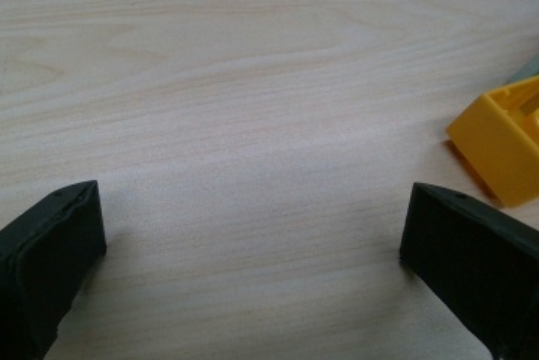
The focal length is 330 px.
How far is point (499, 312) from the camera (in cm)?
6.2
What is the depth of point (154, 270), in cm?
9.6
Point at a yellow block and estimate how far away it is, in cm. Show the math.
Location: (503, 138)
Endpoints: (493, 90), (493, 197)
Size in the image = 197 − 90 = 107 px
Real size ≈ 3.2 cm
Distance from the camera = focal length × real size / size in the image = 330 × 3.2 / 107 = 9.9 cm
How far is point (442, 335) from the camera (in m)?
0.087
